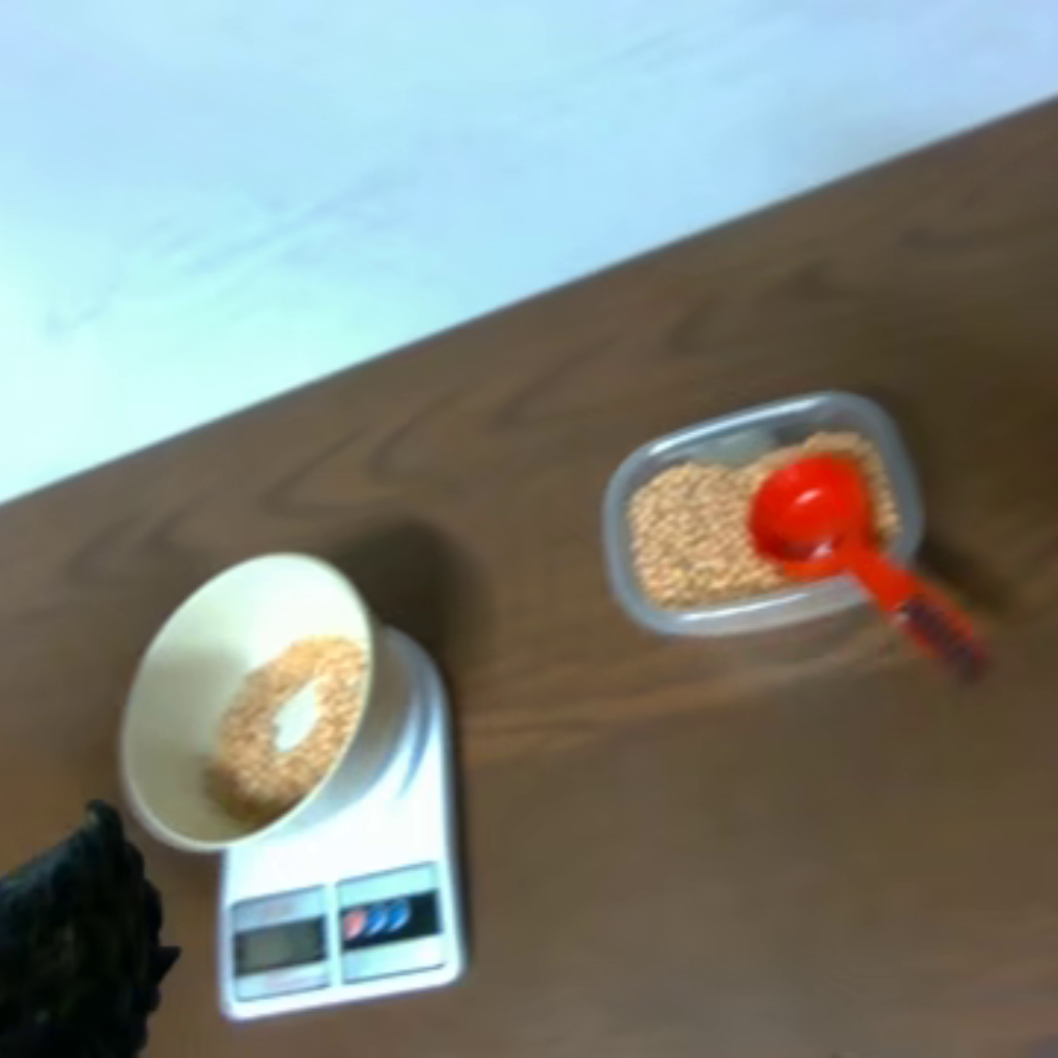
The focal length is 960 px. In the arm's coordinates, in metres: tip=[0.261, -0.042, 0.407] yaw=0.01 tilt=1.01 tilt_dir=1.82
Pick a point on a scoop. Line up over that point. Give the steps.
Scoop: pixel (809, 518)
Where the gripper would land: (902, 1047)
Error right in the image ≈ -0.007 m
Error up in the image ≈ 0.244 m
Image right, in the arm's axes = (cos(yaw), sin(yaw)) = (cos(0.01), sin(0.01)) = (1.000, 0.010)
Image up, in the arm's axes = (-sin(yaw), cos(yaw)) = (-0.010, 1.000)
Move = error right × image right + error up × image up = -0.007 × (1.000, 0.010) + 0.244 × (-0.010, 1.000) = (-0.009, 0.244) m
Goal = tip + move = (0.261, -0.042) + (-0.009, 0.244) = (0.252, 0.202) m
Distance to move = √((-0.009)² + 0.244²) = 0.244 m
Lined up already (within 0.02 m)? 0.244 ≥ 0.02, so no
